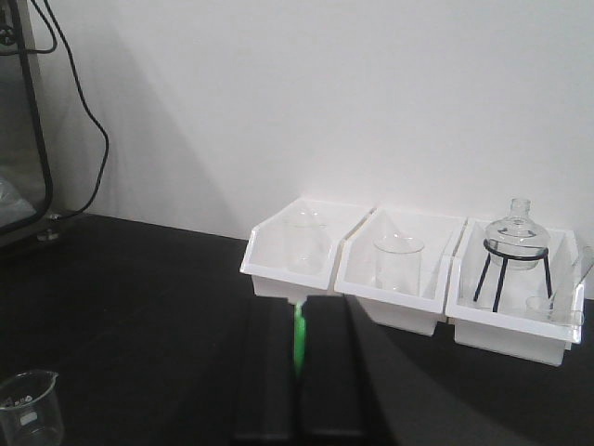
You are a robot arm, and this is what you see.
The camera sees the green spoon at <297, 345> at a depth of 9.7 centimeters.
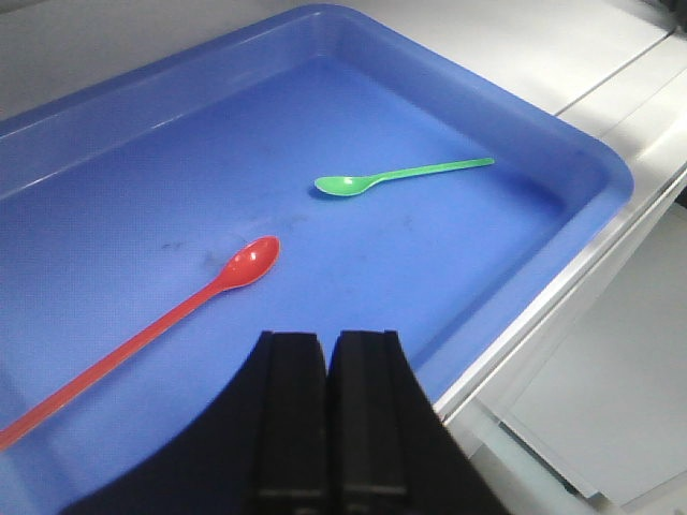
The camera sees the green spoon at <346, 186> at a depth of 30.6 centimeters.
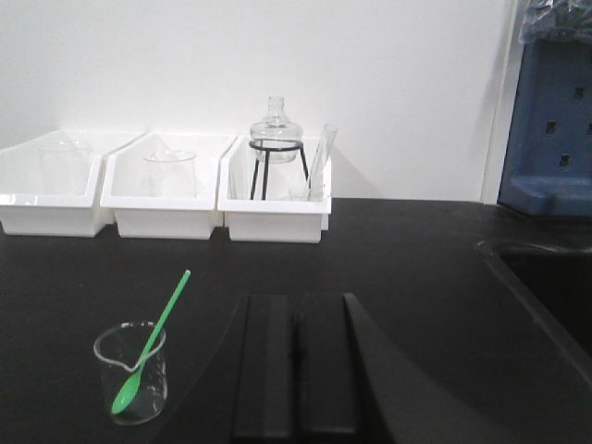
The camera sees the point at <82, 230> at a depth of 64.6 centimeters.
